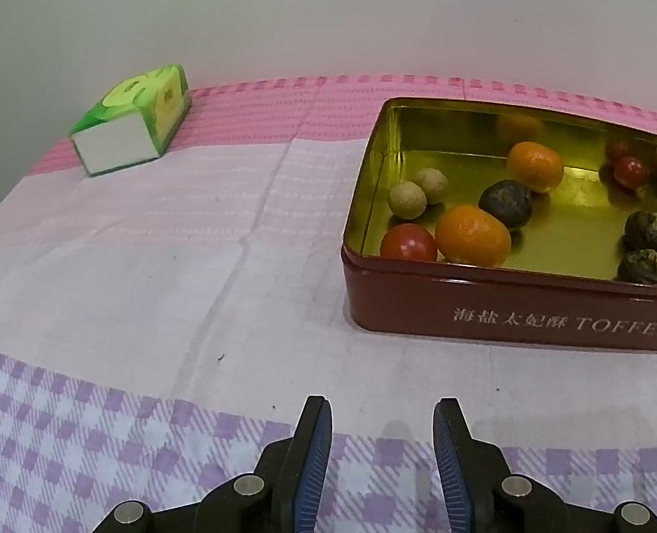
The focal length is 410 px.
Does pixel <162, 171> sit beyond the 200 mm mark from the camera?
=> Yes.
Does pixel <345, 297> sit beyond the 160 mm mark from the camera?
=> Yes.
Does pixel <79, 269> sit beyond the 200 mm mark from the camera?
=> Yes.
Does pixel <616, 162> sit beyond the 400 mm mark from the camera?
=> No.
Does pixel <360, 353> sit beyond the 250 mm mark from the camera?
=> No.
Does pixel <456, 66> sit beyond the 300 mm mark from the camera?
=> Yes.
